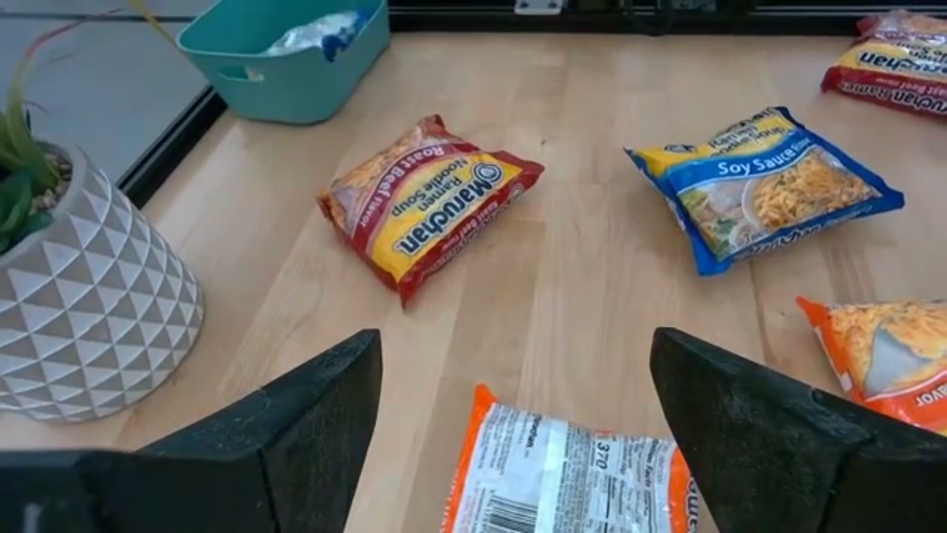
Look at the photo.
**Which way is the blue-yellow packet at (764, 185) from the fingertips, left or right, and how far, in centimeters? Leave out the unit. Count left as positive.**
-17.2

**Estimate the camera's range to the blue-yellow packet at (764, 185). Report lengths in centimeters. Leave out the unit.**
30.4

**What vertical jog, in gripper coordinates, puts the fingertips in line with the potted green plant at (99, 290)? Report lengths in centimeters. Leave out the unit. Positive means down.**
3.8

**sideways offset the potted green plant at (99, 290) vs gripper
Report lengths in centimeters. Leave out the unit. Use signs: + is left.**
20.7

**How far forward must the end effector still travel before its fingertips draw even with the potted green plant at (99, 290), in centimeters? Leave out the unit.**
13.1

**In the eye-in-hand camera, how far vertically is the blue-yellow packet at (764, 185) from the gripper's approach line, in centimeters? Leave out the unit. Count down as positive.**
-0.3

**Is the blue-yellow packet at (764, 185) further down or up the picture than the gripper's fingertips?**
up

